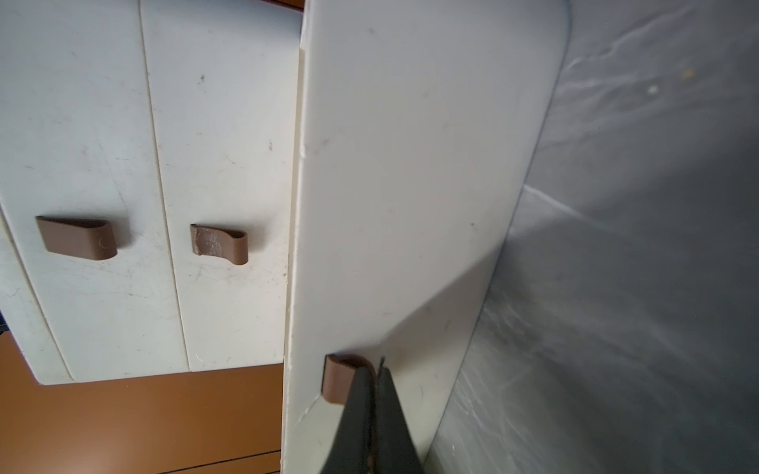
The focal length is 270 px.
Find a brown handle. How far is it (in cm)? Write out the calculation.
Position in the image: (75, 237)
Endpoints: (75, 256), (77, 218)
Size in the image = sqrt((77 - 75)^2 + (256 - 218)^2) = 38 px
True size ≈ 2.1 cm
Depth = focal length * true size / size in the image = 270 * 2.1 / 38 = 14.9 cm
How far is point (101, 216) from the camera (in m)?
0.160
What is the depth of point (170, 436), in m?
0.534
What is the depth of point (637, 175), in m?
0.063
